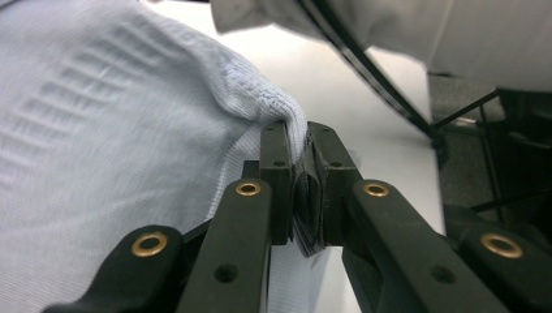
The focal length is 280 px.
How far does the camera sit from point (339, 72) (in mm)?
298

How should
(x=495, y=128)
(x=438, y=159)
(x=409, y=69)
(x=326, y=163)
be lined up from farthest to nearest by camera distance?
(x=495, y=128), (x=409, y=69), (x=438, y=159), (x=326, y=163)

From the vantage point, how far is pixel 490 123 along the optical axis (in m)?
1.323

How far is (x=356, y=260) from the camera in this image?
76 mm

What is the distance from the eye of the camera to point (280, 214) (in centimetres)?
8.2

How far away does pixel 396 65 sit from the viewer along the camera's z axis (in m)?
0.305

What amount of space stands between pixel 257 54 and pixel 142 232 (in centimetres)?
29.1

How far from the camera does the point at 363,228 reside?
0.066 m

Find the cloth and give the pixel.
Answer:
(132, 131)

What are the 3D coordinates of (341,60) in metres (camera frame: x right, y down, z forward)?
(0.073, -0.106, 0.312)

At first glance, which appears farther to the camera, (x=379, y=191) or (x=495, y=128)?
(x=495, y=128)

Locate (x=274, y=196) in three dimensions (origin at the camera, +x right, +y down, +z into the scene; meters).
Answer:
(-0.001, 0.011, 0.081)

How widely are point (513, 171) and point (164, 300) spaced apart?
143.9 cm

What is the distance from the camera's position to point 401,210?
6.6cm

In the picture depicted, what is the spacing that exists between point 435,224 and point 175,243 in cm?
18.1

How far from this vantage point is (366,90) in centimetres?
27.7

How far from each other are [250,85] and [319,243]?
6.4 cm

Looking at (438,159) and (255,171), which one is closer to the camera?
(255,171)
